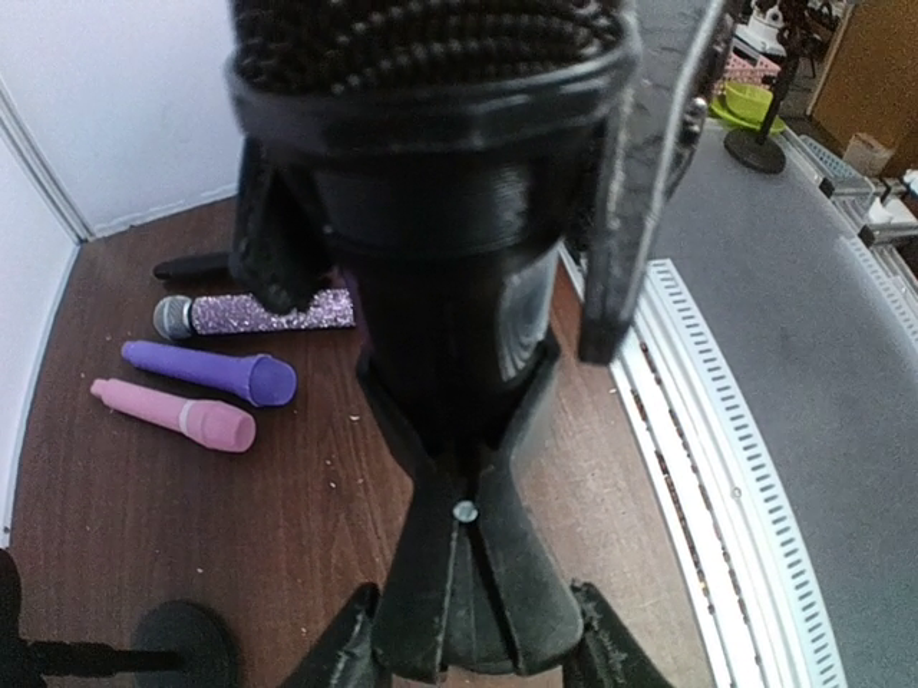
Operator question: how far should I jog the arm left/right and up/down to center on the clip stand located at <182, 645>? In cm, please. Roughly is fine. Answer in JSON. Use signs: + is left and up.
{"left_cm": 24, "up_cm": -26}
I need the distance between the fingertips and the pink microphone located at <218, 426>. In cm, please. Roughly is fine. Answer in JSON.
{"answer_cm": 38}
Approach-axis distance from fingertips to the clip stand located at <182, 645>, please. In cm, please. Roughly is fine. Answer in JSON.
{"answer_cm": 12}
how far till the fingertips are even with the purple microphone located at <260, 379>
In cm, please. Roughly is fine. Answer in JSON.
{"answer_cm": 31}
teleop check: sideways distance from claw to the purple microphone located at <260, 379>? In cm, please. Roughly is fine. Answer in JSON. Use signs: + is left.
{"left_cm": 20}
